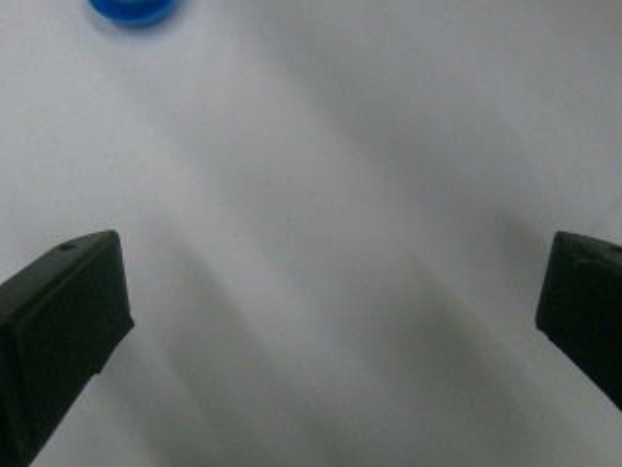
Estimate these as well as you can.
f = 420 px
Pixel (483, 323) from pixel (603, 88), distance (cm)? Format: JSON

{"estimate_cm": 8.6}

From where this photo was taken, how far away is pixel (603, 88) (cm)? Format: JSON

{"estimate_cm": 13.6}

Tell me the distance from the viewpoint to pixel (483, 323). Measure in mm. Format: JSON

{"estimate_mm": 118}

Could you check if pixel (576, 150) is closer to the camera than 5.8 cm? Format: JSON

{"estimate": false}

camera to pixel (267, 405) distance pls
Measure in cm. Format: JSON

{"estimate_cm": 10.9}

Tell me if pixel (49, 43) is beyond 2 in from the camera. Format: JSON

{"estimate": true}

